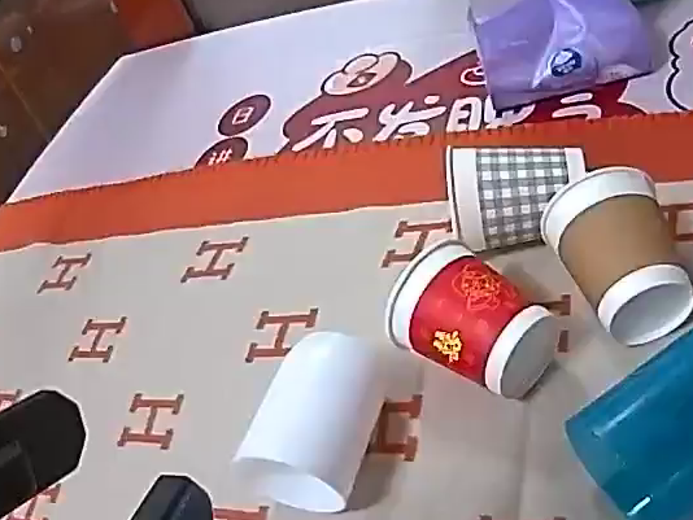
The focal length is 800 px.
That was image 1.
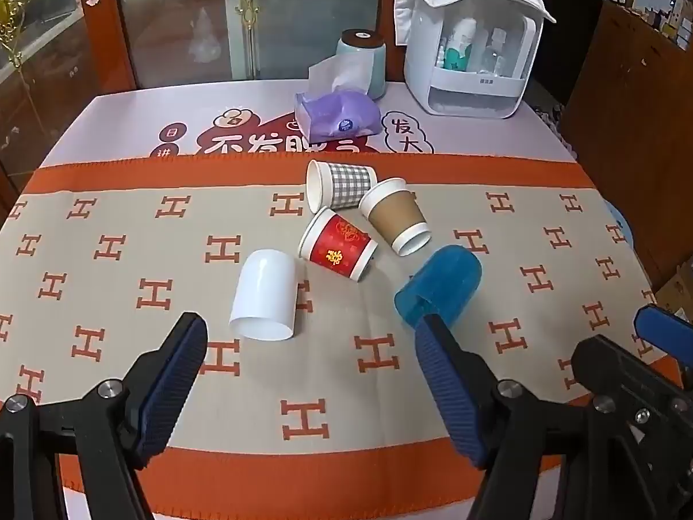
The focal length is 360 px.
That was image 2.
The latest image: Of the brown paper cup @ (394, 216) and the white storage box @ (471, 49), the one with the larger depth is the white storage box.
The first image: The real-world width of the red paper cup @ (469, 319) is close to 6 centimeters.
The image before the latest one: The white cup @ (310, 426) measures 7 centimeters across.
